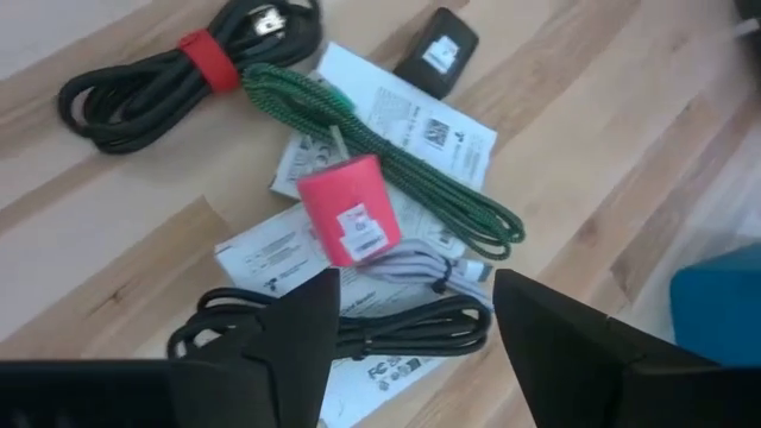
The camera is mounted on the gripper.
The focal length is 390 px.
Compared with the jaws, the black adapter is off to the right.
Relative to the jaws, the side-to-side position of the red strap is 9.1 centimeters left.
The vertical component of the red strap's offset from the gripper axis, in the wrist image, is 6.7 centimeters up.
